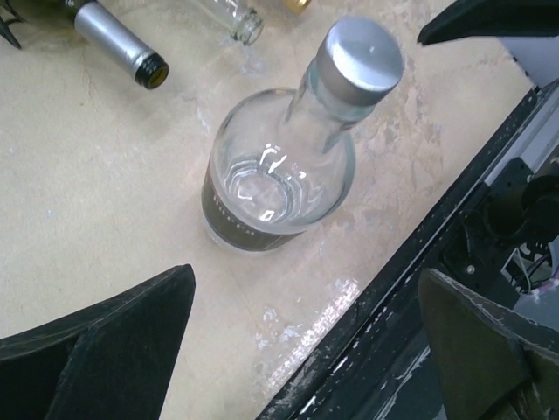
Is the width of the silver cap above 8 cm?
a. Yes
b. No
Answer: b
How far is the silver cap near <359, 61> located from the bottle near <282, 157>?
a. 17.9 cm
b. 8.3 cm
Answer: b
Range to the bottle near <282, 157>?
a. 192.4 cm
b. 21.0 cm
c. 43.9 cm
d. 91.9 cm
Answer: b
